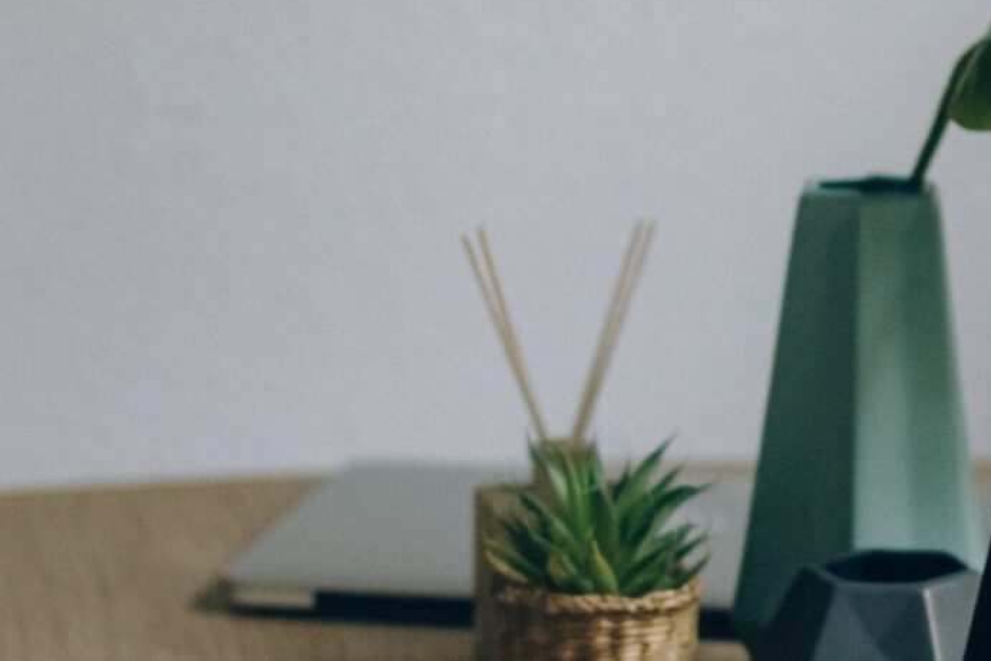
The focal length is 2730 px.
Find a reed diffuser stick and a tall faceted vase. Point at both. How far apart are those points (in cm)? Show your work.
Reed diffuser stick: at (614, 320), depth ≈ 134.2 cm
Tall faceted vase: at (858, 399), depth ≈ 122.1 cm
Gap across the image ≈ 12.1 cm
Depth gap = 134.2 - 122.1 = 12.1 cm
Total distance = √(gap across the image² + depth gap²) = √(12.1² + 12.1²) = 17.1 cm
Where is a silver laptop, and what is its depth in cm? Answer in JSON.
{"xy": [430, 542], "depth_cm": 136.9}
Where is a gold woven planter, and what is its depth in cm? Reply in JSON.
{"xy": [584, 625], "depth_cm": 114.9}
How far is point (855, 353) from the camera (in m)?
1.22
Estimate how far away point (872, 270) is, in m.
1.23
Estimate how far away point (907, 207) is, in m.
1.24
